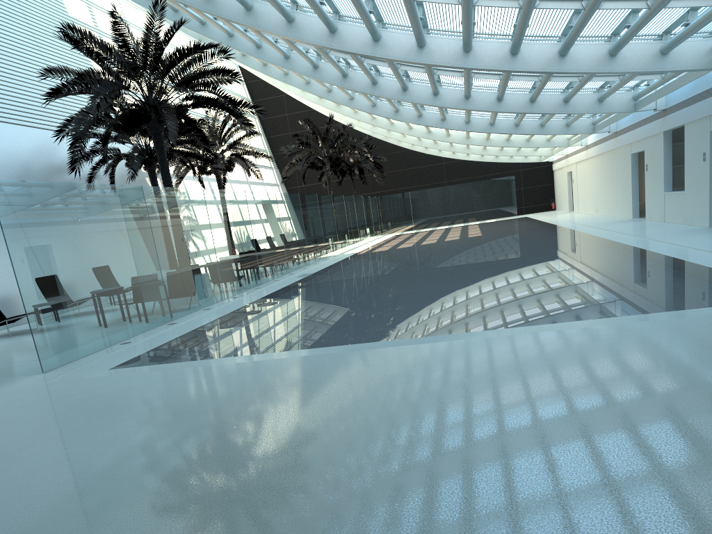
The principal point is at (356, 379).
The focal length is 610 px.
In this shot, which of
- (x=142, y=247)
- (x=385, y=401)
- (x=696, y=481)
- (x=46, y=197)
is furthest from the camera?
(x=142, y=247)

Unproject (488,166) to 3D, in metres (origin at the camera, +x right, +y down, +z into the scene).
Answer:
(9.10, -14.66, 41.66)

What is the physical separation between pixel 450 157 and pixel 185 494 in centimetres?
4161

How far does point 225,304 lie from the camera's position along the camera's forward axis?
1400 cm

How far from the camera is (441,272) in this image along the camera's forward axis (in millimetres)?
14384

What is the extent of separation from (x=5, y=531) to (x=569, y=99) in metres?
18.3

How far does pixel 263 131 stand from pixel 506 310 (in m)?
40.0

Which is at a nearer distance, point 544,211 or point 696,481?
point 696,481

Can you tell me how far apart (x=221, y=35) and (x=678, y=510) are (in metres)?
20.6

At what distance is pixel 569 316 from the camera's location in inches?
292

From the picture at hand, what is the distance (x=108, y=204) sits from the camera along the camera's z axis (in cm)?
1048

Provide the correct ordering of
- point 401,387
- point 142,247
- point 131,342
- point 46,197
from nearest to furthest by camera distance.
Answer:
1. point 401,387
2. point 46,197
3. point 131,342
4. point 142,247

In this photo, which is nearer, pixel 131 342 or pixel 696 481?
pixel 696 481

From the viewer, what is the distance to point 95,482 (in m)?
4.17

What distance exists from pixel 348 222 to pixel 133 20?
1370 cm

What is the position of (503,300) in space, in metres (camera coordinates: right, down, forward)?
(2.26, -1.23, 9.31)

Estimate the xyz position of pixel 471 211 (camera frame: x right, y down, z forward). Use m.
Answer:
(7.91, -11.53, 41.42)

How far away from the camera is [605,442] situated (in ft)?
11.8

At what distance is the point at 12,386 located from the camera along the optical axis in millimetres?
8005

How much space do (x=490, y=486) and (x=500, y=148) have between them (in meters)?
34.6

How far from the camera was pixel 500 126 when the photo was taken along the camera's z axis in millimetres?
23817

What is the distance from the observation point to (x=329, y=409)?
501cm

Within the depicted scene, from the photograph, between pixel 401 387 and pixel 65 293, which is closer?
pixel 401 387
